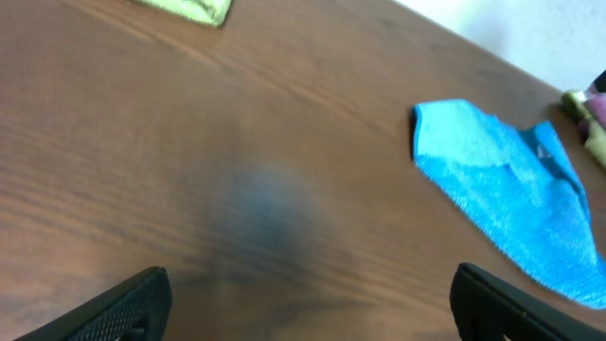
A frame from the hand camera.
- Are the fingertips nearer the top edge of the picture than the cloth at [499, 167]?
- No.
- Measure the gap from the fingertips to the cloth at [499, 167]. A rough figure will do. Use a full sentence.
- From the fingertips, the distance to the cloth at [499, 167] comes to 15 inches.
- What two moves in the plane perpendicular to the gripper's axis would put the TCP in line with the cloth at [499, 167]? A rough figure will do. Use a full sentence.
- To center the cloth at [499, 167] on the tool axis, the gripper moves 10 inches to the right and 4 inches down.
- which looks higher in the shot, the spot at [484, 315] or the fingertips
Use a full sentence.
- The fingertips are higher in the shot.
